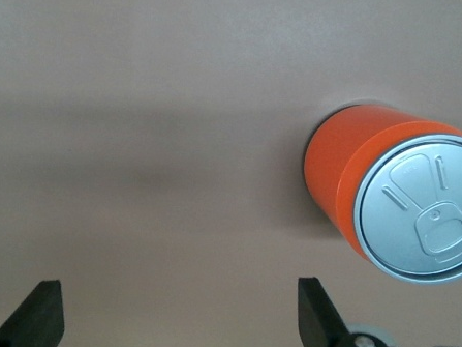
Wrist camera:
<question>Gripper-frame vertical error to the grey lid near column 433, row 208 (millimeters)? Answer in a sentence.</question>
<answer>The TCP, moving up or down in the gripper frame to center on the grey lid near column 433, row 208, needs to go 43 millimeters down.</answer>
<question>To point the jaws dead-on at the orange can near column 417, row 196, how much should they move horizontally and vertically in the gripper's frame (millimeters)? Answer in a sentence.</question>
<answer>The sideways and vertical offset from the gripper's axis to the orange can near column 417, row 196 is 233 millimeters to the right and 30 millimeters down.</answer>
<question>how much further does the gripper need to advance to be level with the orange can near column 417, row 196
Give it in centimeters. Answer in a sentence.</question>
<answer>Ignoring sideways offset, the orange can near column 417, row 196 is ahead of the fingertips along the tool axis by 24.9 centimeters.</answer>
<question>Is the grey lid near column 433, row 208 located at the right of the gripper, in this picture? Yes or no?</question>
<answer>Yes</answer>
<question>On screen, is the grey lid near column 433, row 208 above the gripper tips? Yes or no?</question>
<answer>Yes.</answer>
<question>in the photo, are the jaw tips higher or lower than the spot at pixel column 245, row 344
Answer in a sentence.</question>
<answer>The jaw tips are higher in the photo.</answer>
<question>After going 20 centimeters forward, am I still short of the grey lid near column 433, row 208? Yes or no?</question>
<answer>Yes</answer>
